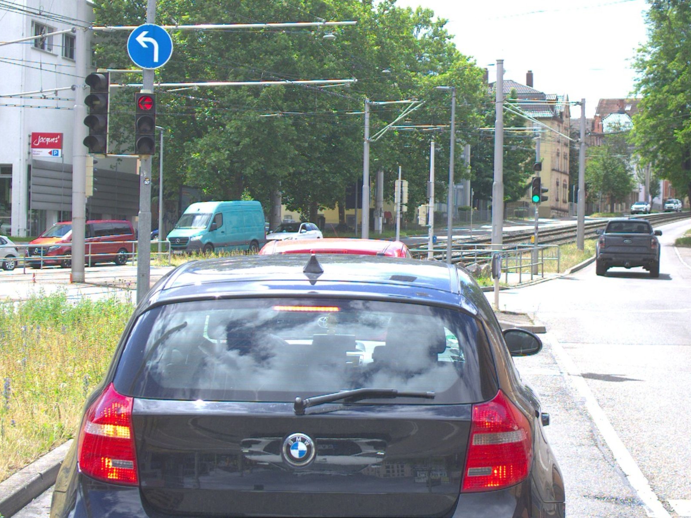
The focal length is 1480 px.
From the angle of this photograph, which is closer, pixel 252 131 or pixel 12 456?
pixel 12 456

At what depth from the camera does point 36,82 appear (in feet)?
224

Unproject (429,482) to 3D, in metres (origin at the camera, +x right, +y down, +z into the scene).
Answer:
(0.25, 0.66, 4.37)

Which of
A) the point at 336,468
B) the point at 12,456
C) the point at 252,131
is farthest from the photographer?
the point at 252,131

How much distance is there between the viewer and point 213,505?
4.35 m

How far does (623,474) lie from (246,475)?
18.3 feet

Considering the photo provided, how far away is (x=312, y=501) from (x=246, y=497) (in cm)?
22

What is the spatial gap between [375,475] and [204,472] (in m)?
0.51

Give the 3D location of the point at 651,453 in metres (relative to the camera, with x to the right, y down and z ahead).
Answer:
(2.17, 1.37, 10.55)

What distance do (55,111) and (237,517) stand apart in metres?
67.5

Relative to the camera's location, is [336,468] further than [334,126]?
No

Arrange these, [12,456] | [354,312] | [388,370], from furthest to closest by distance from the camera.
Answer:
[12,456], [388,370], [354,312]

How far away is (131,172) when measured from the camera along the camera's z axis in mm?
78990

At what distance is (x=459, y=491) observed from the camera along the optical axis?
441 centimetres

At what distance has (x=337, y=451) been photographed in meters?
4.31

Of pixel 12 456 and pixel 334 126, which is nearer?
pixel 12 456

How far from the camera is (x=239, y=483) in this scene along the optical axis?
446cm

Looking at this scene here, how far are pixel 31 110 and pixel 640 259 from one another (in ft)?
109

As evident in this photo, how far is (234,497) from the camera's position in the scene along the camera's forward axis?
14.6 ft

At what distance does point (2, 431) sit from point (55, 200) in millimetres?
60859

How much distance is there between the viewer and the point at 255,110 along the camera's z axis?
7193 cm

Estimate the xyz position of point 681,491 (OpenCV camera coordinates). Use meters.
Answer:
(2.03, 1.39, 8.99)

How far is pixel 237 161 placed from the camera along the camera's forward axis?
69974 mm
